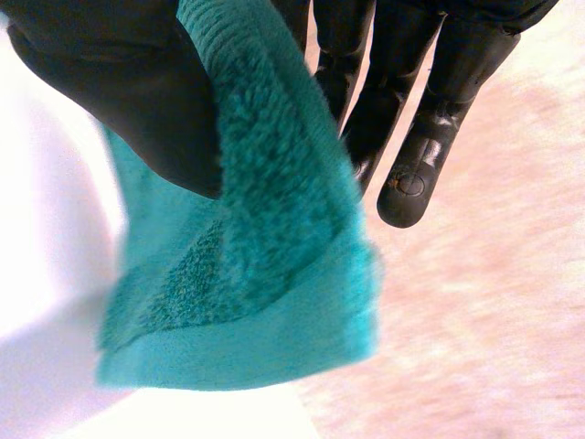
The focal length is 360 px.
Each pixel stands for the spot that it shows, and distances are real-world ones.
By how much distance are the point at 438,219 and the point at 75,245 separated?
0.496 m

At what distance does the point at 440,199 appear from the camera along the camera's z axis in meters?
0.540

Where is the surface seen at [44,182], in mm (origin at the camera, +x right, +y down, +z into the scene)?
(-299, -42, 436)

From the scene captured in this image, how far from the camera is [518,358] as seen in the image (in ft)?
1.752

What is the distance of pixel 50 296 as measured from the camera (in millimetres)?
363

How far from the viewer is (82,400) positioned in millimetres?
340

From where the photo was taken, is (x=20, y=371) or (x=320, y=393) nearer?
(x=20, y=371)

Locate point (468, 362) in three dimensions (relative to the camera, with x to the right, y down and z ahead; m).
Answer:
(0.276, 0.225, 0.551)

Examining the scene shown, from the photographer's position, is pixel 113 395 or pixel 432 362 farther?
pixel 432 362

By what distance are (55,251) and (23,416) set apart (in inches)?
6.51

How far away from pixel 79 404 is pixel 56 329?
0.075 meters

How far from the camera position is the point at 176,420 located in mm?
422

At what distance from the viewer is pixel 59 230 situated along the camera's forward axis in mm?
416

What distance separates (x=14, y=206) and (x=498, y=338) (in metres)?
0.660

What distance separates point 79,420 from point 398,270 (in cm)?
44.6

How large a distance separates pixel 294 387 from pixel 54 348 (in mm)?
407

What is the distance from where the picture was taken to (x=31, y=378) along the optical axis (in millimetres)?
312

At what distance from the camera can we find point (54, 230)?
41.0 centimetres

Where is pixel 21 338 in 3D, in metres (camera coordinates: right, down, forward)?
(-0.240, 0.110, 0.320)

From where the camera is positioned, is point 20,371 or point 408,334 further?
point 408,334

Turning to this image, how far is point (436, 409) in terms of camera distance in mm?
574
